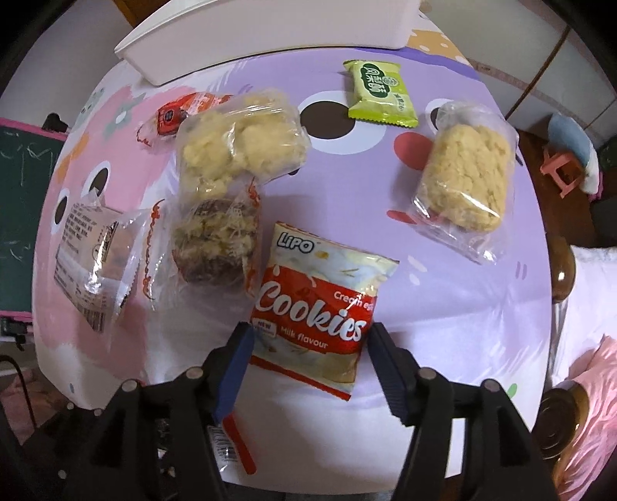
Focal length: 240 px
Q: open gripper how much for the red-labelled packet at (311, 317)?
A: Probably around 5.7 cm.
Q: Measure the green packet at (382, 96) to the red-labelled packet at (311, 317), straight line.
A: Just about 14.9 cm.
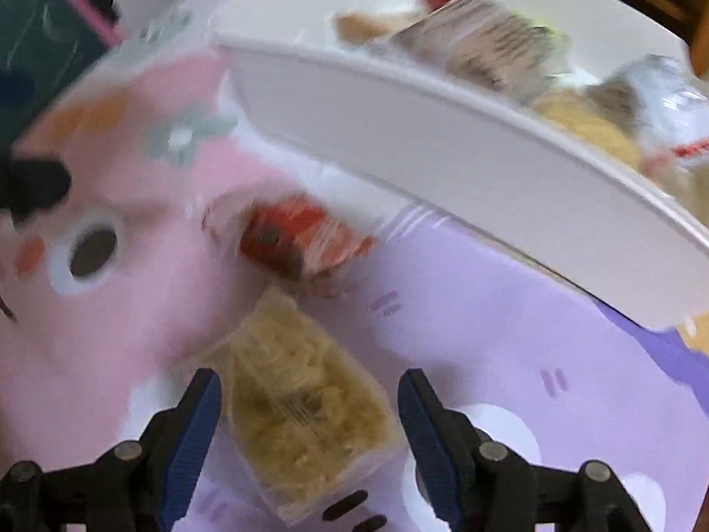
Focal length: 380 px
Q: open gripper how much for the red-wrapped snack at (288, 232)?
A: Probably around 4.1 cm.
Q: Measure the red-wrapped snack at (288, 232) to the pale noodle snack packet at (312, 423), straight line.
A: Just about 8.0 cm.
